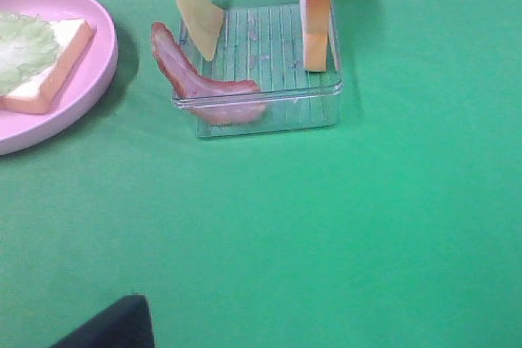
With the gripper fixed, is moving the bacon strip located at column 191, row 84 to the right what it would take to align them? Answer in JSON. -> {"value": true}
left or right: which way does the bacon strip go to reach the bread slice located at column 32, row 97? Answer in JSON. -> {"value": "left"}
